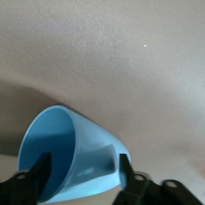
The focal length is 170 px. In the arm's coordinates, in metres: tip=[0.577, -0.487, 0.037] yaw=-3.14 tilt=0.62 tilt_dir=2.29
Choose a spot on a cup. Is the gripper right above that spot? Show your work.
Cup: pixel (81, 158)
Where the gripper would land: (84, 166)
Gap right in the image ≈ -0.011 m
Gap up in the image ≈ 0.044 m
Image right, in the arm's axes = (cos(yaw), sin(yaw)) = (cos(-3.14), sin(-3.14)) = (-1.000, -0.002)
Image up, in the arm's axes = (-sin(yaw), cos(yaw)) = (0.002, -1.000)
Move = gap right * image right + gap up * image up = -0.011 * (-1.000, -0.002) + 0.044 * (0.002, -1.000) = (0.011, -0.044) m
Target = tip + move = (0.577, -0.487) + (0.011, -0.044) = (0.588, -0.531) m
Distance to move = sqrt(0.011^2 + (-0.044)^2) = 0.045 m
Lined up (within 0.02 m)? 0.045 >= 0.02, so no
